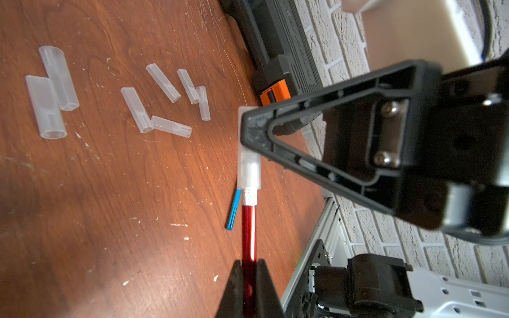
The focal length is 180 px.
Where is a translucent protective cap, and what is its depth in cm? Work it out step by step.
Location: (52, 54)
Edges: (49, 46), (70, 110)
Size in the image = sqrt((70 - 49)^2 + (110 - 46)^2) = 67 px
Physical size: about 4.8 cm
Distance from the camera = focal length * physical size / size in the image = 180 * 4.8 / 67 = 12.9 cm
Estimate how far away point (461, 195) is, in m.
0.071
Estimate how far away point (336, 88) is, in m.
0.089
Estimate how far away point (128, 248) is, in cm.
14.5
